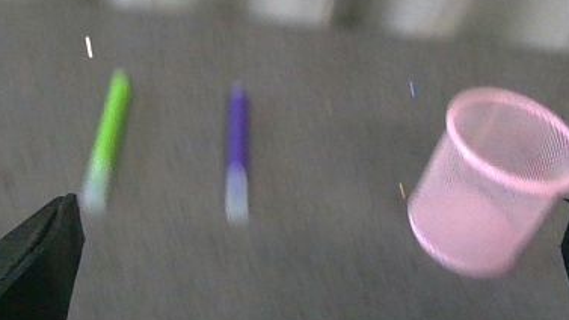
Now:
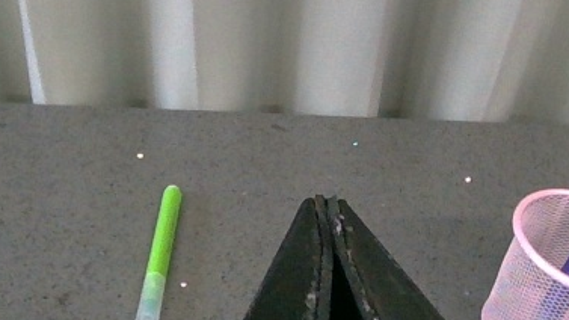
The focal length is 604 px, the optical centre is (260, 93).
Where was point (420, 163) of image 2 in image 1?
[367, 71]
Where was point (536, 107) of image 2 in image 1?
[482, 27]
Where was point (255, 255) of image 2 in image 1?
[201, 146]
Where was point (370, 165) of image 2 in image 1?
[319, 69]
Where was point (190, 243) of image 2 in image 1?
[137, 132]
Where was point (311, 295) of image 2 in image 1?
on the gripper
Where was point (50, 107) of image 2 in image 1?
out of view
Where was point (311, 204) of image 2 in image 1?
on the gripper
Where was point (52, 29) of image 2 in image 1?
out of view
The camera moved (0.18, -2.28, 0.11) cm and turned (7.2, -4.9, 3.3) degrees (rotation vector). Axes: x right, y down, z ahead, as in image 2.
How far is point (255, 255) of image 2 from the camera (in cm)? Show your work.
Same point in image 1: (201, 146)
Lens distortion: small
Corrected for the turn = (201, 146) rotated by (-7.2, 4.9, -3.3) degrees = (258, 225)
Parallax in y = 225 - 255 = -30 px
Pixels from centre = 225 - 93 = 132 px
Depth = (focal length * move down - pixels from centre * move ahead) / parallax = (604 * (-2.28) - 132 * 0.11) / (-30) = (-1377.12 - 14.52) / (-30) = -1391.64 / (-30) = 46.4 cm
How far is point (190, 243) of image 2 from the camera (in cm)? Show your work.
Same point in image 1: (137, 132)
Lens distortion: small
Corrected for the turn = (137, 132) rotated by (-7.2, 4.9, -3.3) degrees = (193, 214)
Parallax in y = 214 - 243 = -29 px
Pixels from centre = 214 - 93 = 121 px
Depth = (focal length * move down - pixels from centre * move ahead) / parallax = (604 * (-2.28) - 121 * 0.11) / (-29) = (-1377.12 - 13.31) / (-29) = -1390.43 / (-29) = 47.9 cm
